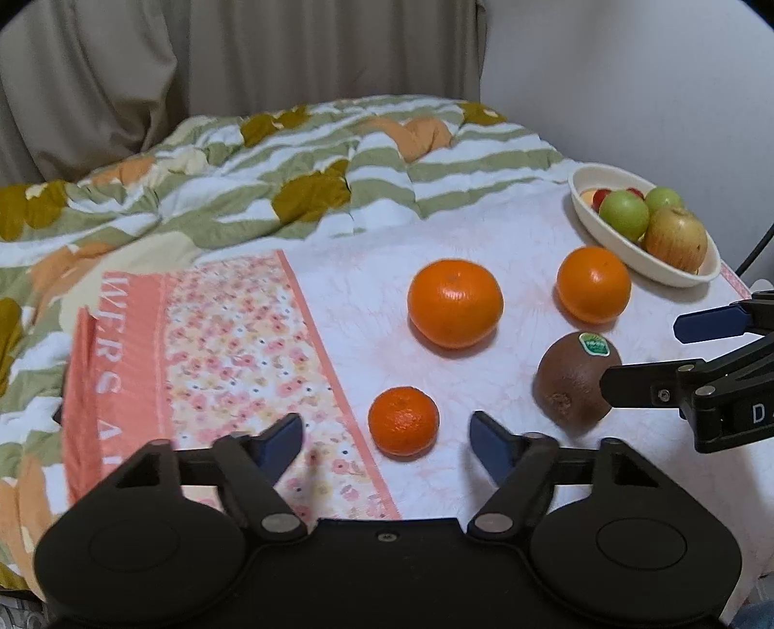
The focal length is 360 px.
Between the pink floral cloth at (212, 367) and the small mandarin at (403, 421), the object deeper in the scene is the pink floral cloth.
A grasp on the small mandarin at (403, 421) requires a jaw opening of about 3.6 centimeters.
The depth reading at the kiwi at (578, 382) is 17.4 centimeters.
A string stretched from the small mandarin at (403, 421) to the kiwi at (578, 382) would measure 9.6 centimeters.
